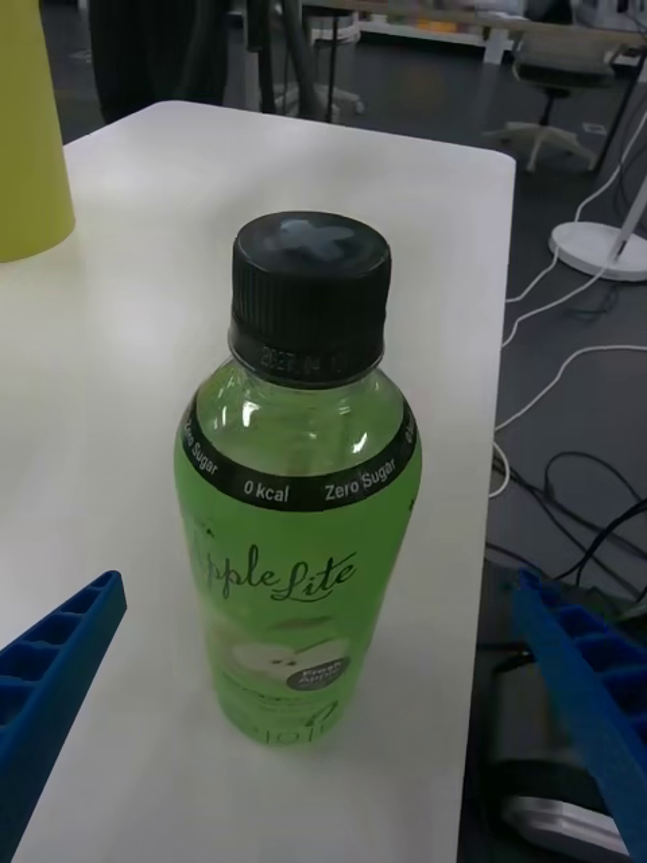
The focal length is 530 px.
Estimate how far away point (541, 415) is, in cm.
157.1
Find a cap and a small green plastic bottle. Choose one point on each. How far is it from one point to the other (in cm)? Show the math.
Cap: at (303, 301), depth ≈ 9.2 cm
Small green plastic bottle: at (297, 487), depth ≈ 11.1 cm
Offset across the image ≈ 3.4 cm
Depth offset = 11.1 - 9.2 = 1.9 cm
Total distance = sqrt(offset across the image^2 + depth offset^2) = sqrt(3.4^2 + 1.9^2) = 3.9 cm
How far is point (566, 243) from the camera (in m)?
2.308
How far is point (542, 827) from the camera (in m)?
0.557
